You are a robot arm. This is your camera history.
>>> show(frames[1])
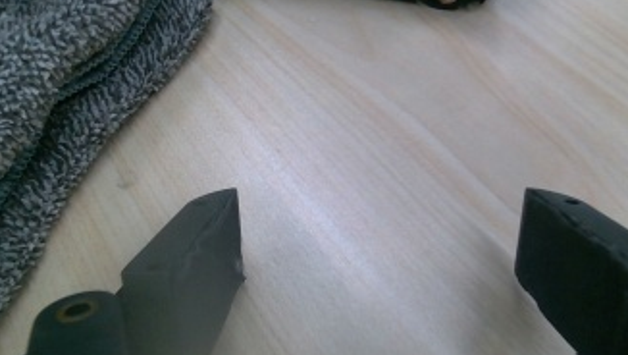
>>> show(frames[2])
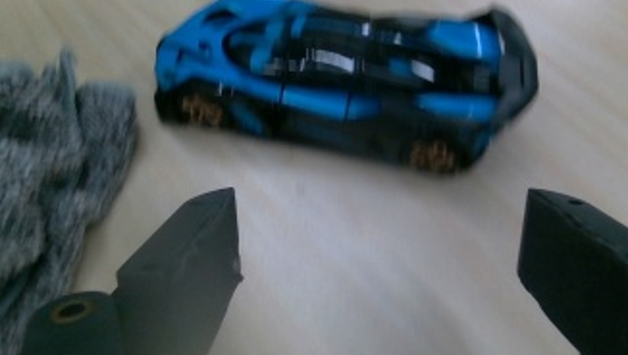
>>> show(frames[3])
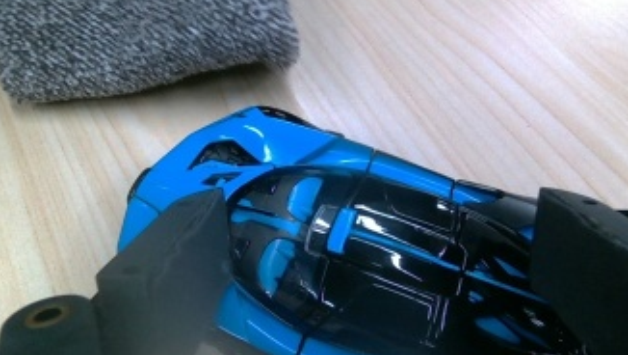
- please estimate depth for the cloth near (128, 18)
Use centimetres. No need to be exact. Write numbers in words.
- fifteen centimetres
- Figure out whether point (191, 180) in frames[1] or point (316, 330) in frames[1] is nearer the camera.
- point (316, 330) in frames[1]
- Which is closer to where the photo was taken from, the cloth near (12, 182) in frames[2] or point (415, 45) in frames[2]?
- the cloth near (12, 182) in frames[2]
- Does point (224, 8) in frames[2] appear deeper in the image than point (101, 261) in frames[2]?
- yes
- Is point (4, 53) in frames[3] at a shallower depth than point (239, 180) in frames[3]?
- no
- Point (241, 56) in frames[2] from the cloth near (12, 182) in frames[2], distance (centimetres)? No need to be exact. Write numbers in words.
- nine centimetres
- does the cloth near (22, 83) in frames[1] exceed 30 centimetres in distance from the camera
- no
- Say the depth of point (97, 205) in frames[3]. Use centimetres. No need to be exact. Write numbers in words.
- fourteen centimetres
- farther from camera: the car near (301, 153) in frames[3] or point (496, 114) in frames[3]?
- point (496, 114) in frames[3]
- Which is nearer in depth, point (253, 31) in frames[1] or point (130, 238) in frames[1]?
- point (130, 238) in frames[1]
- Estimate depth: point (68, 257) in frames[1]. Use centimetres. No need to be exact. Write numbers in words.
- eleven centimetres
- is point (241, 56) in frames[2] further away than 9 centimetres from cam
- yes
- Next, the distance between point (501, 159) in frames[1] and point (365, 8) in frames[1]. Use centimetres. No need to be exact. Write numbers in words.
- eight centimetres
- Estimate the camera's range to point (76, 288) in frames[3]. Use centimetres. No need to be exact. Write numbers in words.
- thirteen centimetres
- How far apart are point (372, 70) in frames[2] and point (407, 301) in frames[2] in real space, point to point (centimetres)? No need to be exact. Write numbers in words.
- eight centimetres
